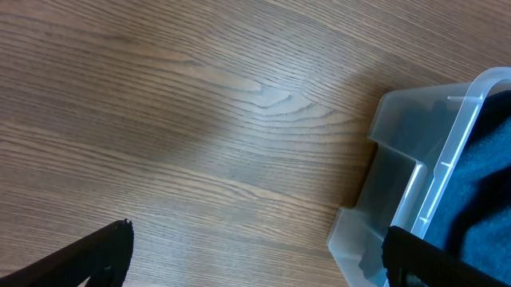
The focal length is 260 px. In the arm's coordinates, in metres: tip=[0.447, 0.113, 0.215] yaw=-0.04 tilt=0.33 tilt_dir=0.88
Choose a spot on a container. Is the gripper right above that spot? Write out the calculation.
Container: at (400, 168)
Spot straight below the gripper: (219, 136)
Gap right in the image ~ 0.196 m
Gap up in the image ~ -0.029 m
Image right, in the arm's axes = (cos(yaw), sin(yaw)) = (cos(-0.04), sin(-0.04)) = (0.999, -0.040)
Image up, in the arm's axes = (-sin(yaw), cos(yaw)) = (0.040, 0.999)
Move = gap right * image right + gap up * image up = 0.196 * (0.999, -0.040) + (-0.029) * (0.040, 0.999) = (0.195, -0.037) m
Goal = tip + move = (0.447, 0.113) + (0.195, -0.037) = (0.642, 0.076) m
Distance to move = sqrt(0.195**2 + (-0.037)**2) = 0.198 m
Lined up (within 0.02 m)? 0.198 >= 0.02, so no
